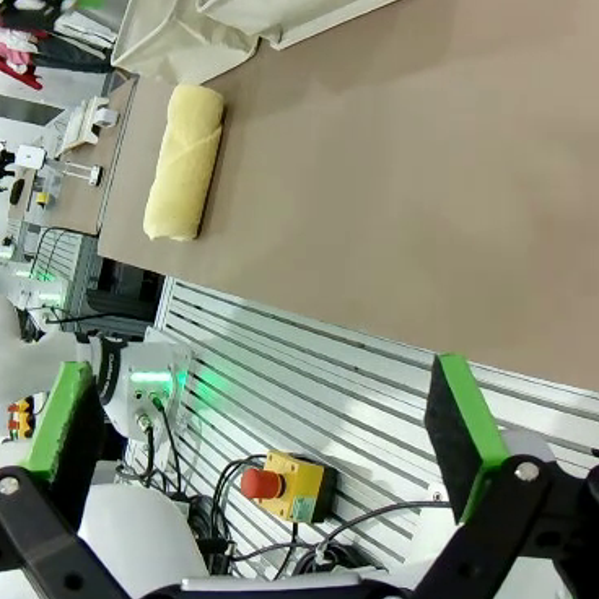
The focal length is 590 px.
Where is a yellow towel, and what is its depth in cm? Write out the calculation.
Position in the image: (178, 194)
Edge pixels: (168, 237), (202, 87)
Size in pixels = √((202 − 168)² + (237 − 87)²) = 154 px
Real size ≈ 21.0 cm
Distance from the camera = focal length × real size / size in pixels = 590 × 21.0 / 154 = 80.5 cm
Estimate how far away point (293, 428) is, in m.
0.76
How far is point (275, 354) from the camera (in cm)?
83.6
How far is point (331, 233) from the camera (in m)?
0.56
